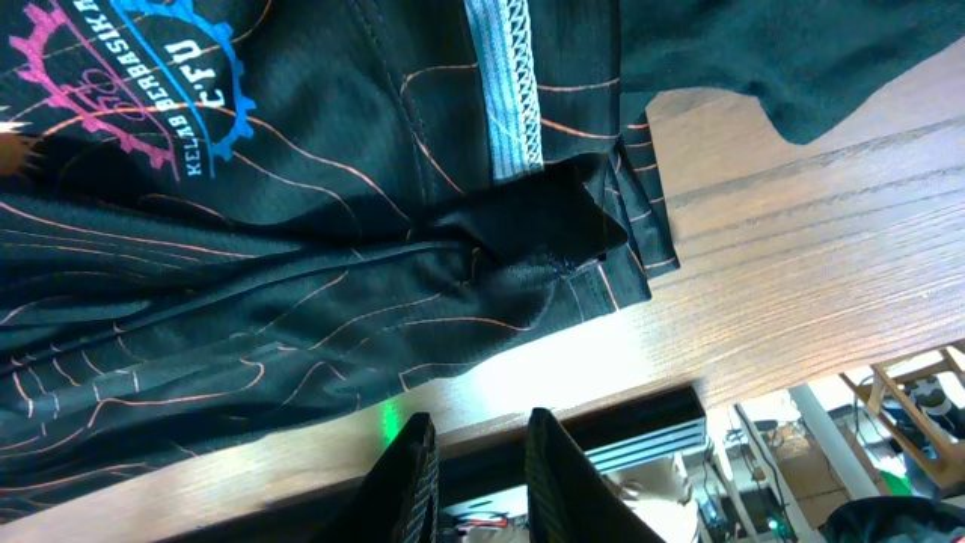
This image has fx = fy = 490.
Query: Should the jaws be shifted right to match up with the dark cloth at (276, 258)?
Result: Nope
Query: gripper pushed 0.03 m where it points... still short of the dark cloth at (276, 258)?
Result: Yep
